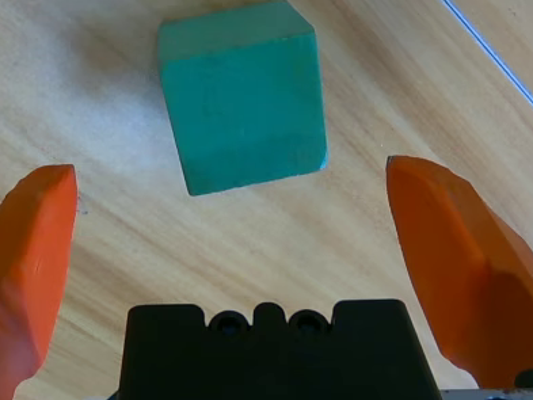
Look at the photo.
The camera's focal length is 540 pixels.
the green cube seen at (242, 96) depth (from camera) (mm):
138
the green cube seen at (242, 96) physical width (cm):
4.0
